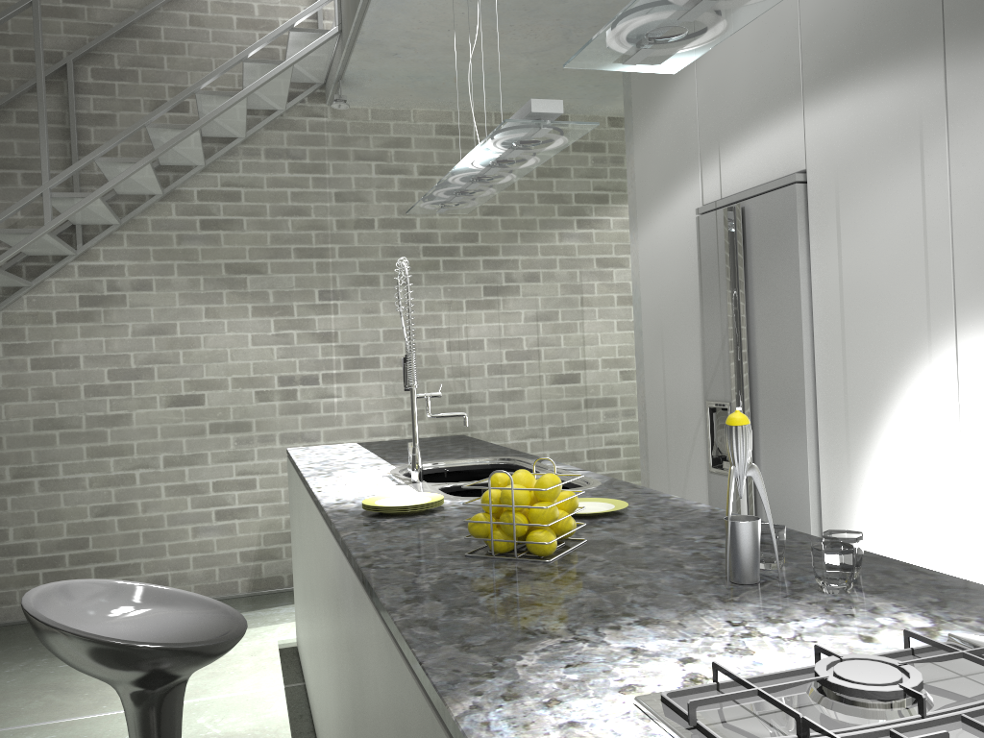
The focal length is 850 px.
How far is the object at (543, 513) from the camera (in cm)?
168.2
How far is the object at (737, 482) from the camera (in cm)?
141.8
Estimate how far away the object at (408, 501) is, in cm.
226.2
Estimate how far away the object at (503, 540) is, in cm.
170.2
